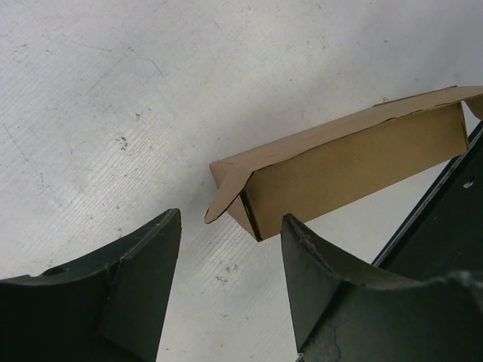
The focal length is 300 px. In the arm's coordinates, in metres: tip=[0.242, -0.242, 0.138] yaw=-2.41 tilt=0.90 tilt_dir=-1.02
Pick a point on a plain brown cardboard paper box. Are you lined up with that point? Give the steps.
Plain brown cardboard paper box: pixel (311, 173)
Going straight down, the gripper lands at: (206, 202)
Gap right in the picture ≈ 0.058 m
Gap up in the picture ≈ 0.024 m
Picture right, in the arm's axes = (cos(yaw), sin(yaw)) = (cos(-2.41), sin(-2.41)) = (-0.744, -0.668)
Picture up, in the arm's axes = (-sin(yaw), cos(yaw)) = (0.668, -0.744)
Move = gap right × picture right + gap up × picture up = 0.058 × (-0.744, -0.668) + 0.024 × (0.668, -0.744) = (-0.027, -0.057) m
Target = tip + move = (0.242, -0.242) + (-0.027, -0.057) = (0.215, -0.299) m
Distance to move = √((-0.027)² + (-0.057)²) = 0.063 m
Lined up (within 0.02 m)? 0.063 ≥ 0.02, so no
